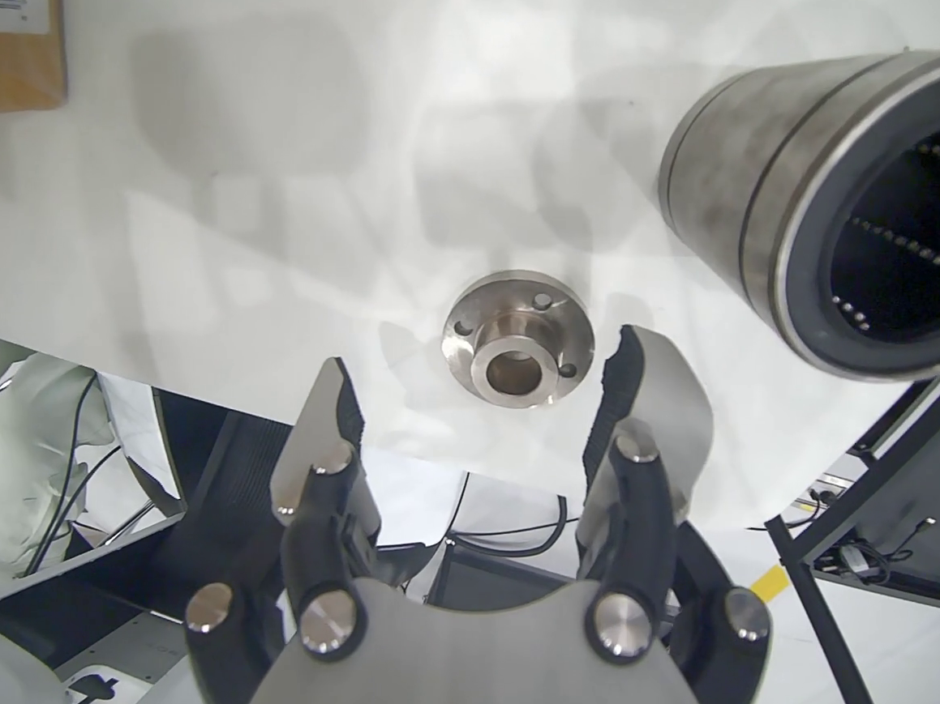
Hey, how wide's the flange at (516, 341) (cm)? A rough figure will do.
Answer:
About 5 centimeters.
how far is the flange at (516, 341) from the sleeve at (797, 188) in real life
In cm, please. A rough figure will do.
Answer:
About 8 centimeters.
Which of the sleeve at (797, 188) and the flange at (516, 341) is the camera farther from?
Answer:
The flange.
